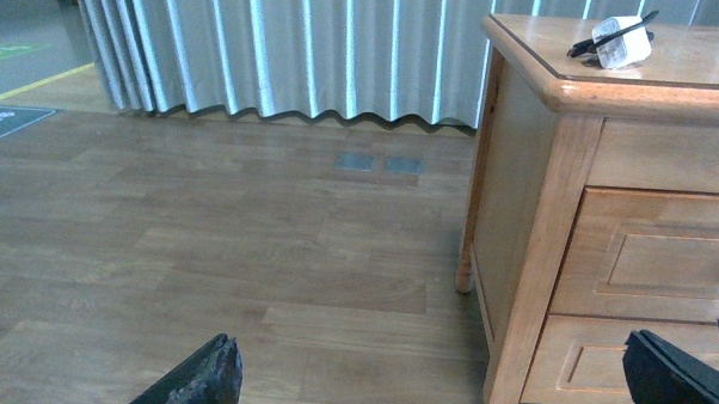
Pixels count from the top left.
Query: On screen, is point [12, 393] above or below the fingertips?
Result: below
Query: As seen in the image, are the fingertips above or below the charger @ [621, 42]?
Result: below
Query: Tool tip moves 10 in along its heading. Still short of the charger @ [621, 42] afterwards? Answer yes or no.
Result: yes
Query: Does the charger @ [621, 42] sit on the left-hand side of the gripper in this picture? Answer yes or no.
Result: no
